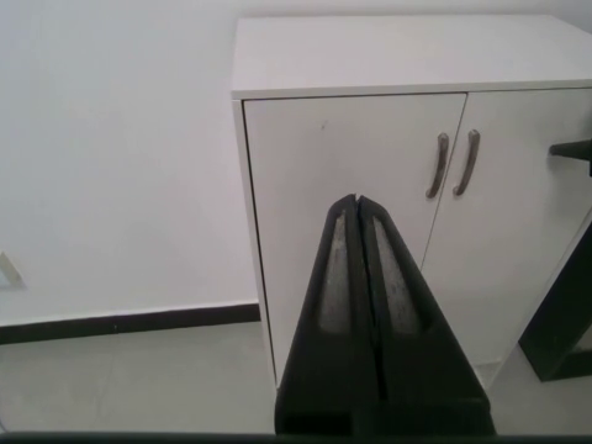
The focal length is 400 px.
Could you check if the cabinet at (350,147) is closer to the camera than 7.4 in?
no
Could you check if pixel (47,94) is closer to the camera than 10 in?
no
Could you check if pixel (4,270) is closer to the camera than 20 in?
no
Could you check if pixel (571,416) is closer to the camera than 57 in?
yes
Could you check if pixel (154,201) is closer to the camera than 20 in?
no
Could you check if pixel (508,25) is closer to the camera than 40 in?
yes
Of pixel (444,64) and pixel (116,107), which lies nearer to the camera? Answer in a sentence.
Pretty sure it's pixel (444,64).
